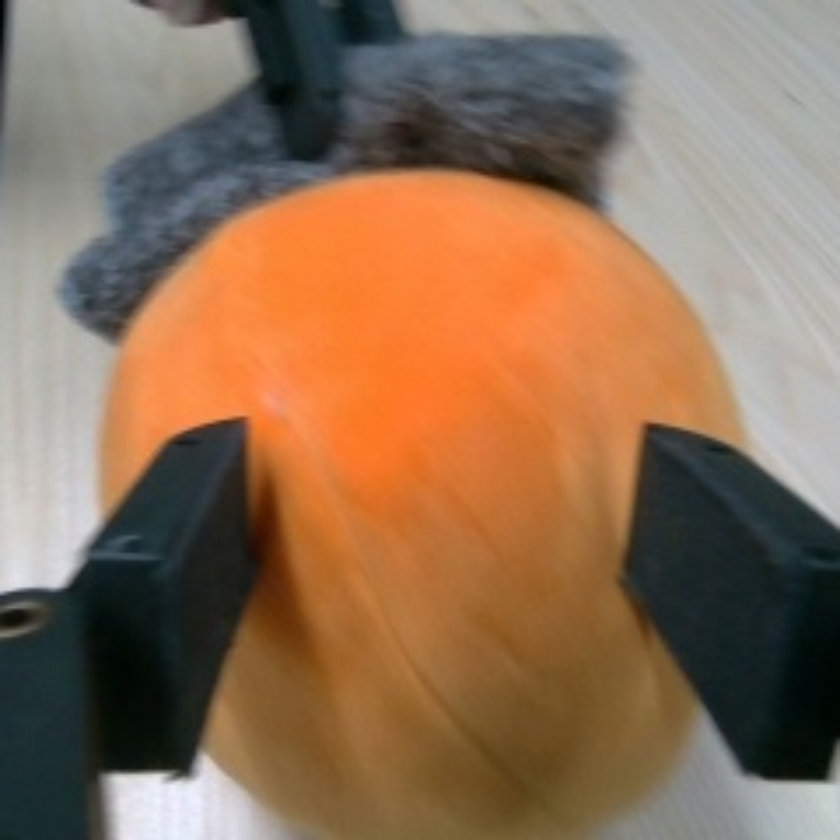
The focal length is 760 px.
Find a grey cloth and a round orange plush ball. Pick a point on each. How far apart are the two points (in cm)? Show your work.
Grey cloth: at (495, 106), depth ≈ 14.0 cm
Round orange plush ball: at (446, 341), depth ≈ 9.8 cm
Gap across the image ≈ 4.9 cm
Depth gap = 14.0 - 9.8 = 4.2 cm
Total distance = √(gap across the image² + depth gap²) = √(4.9² + 4.2²) = 6.5 cm
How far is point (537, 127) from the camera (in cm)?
13.9
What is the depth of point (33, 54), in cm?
36.7
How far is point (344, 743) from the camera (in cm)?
9.5
